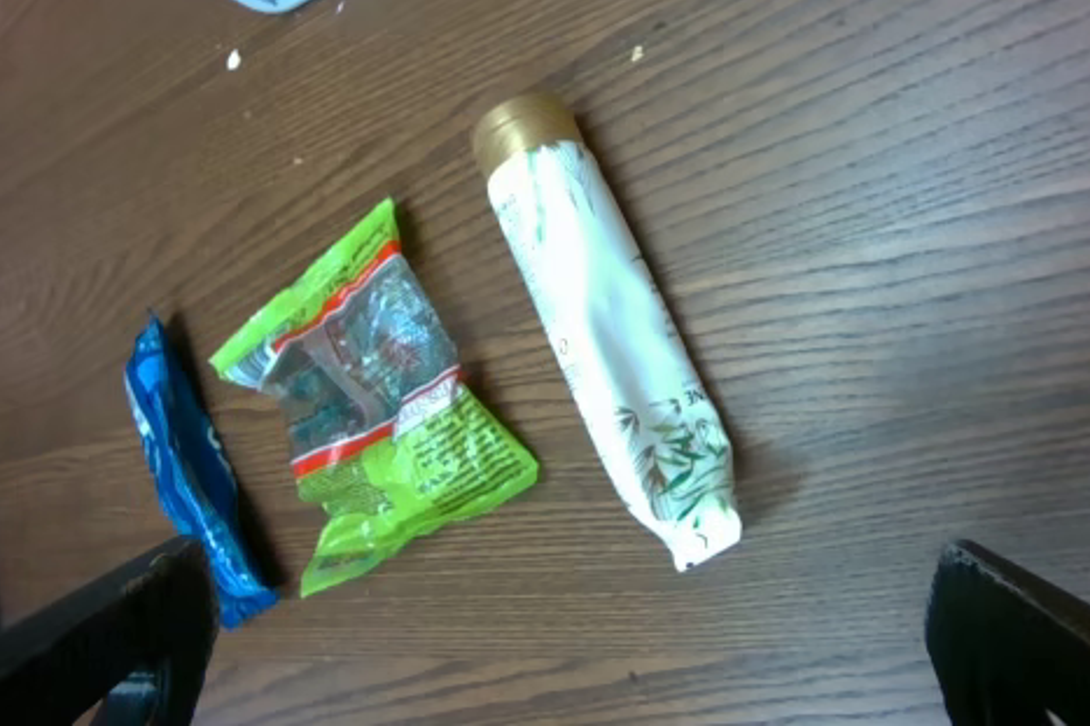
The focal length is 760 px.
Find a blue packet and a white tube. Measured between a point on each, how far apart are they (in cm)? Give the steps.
Blue packet: pixel (187, 468), depth: about 45.2 cm
White tube: pixel (645, 402), depth: about 30.0 cm
Difference across the image: about 26.5 cm
Depth difference = 45.2 - 30.0 = 15.2 cm
Distance = sqrt(difference across the image^2 + depth difference^2) = sqrt(26.5^2 + 15.2^2) = 30.5 cm
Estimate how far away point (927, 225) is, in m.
0.29
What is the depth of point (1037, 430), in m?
0.27
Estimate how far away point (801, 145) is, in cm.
30.9
